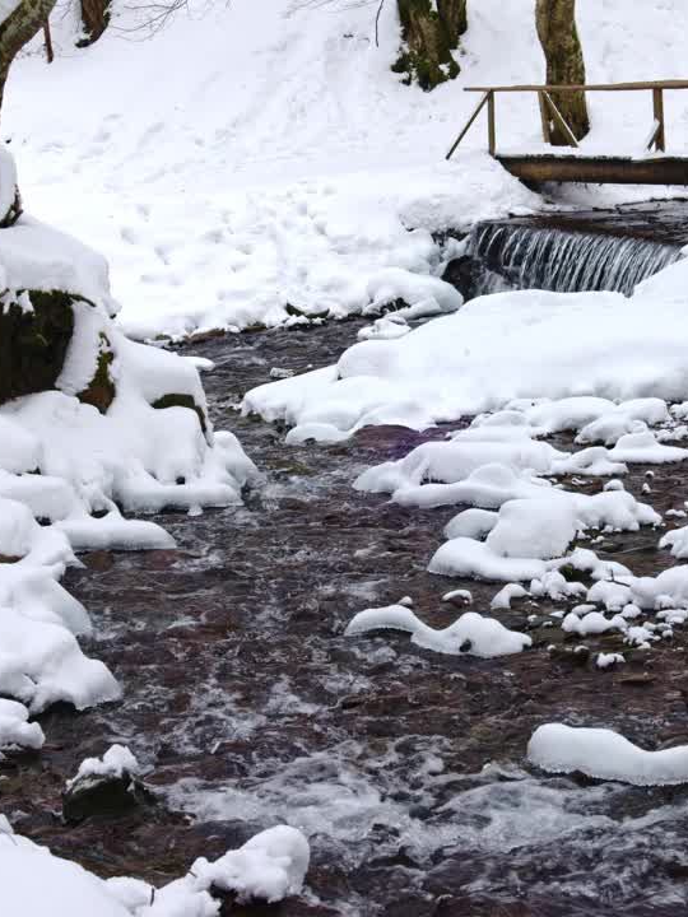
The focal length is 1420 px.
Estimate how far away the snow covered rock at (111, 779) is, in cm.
430.5
